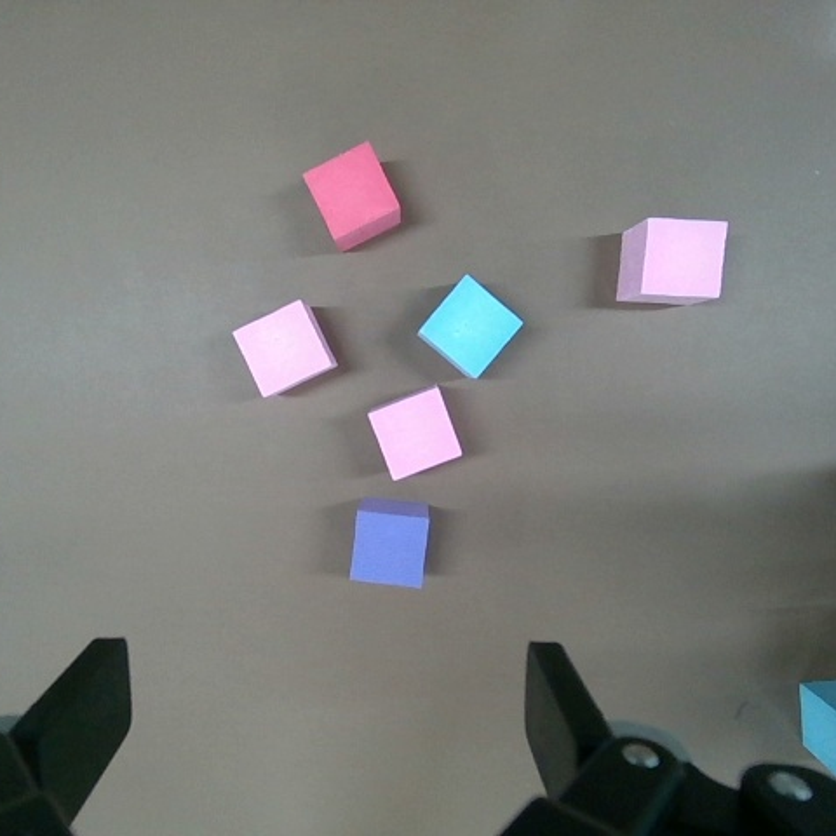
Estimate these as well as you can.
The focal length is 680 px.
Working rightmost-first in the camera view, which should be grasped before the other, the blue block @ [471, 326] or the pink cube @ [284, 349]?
The blue block

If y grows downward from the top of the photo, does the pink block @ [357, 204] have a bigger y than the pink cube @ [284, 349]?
No

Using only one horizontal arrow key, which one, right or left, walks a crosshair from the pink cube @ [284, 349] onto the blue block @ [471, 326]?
Right

